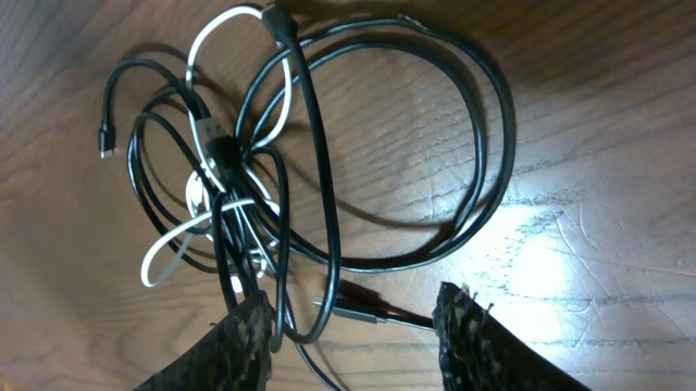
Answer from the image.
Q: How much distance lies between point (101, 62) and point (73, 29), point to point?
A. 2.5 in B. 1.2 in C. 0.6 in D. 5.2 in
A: B
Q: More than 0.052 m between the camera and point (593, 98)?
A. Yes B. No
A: A
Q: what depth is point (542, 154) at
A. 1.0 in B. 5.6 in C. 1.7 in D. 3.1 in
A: B
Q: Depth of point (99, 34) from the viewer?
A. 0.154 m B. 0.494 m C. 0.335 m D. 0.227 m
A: D
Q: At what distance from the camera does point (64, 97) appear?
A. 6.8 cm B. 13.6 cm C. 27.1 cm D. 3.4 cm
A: C
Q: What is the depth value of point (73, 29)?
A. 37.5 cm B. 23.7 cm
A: B
